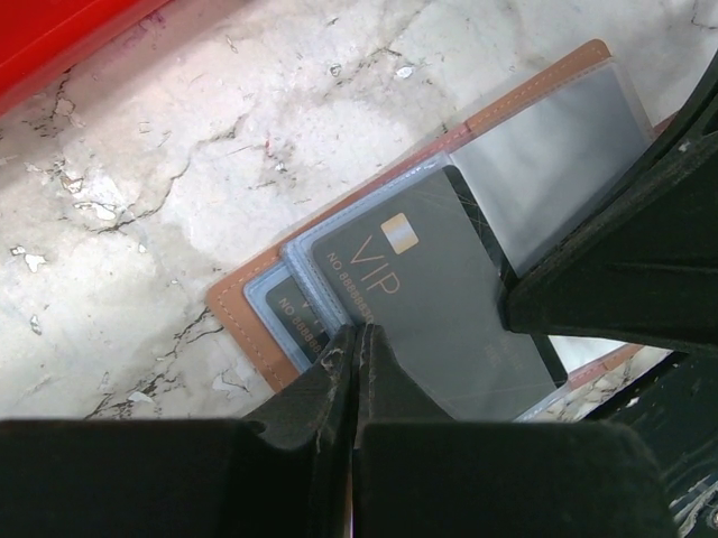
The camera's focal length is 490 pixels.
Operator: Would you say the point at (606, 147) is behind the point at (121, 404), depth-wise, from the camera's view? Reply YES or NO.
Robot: YES
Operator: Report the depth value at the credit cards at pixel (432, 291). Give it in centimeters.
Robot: 16.3 cm
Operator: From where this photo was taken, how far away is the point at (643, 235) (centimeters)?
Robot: 12.4 cm
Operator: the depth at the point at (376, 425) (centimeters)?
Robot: 3.4 cm
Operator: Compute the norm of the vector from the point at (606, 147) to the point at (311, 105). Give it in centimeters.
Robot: 11.0 cm
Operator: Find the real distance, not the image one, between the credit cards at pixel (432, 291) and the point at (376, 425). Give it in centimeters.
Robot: 13.1 cm
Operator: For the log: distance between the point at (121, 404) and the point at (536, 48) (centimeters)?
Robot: 18.3 cm
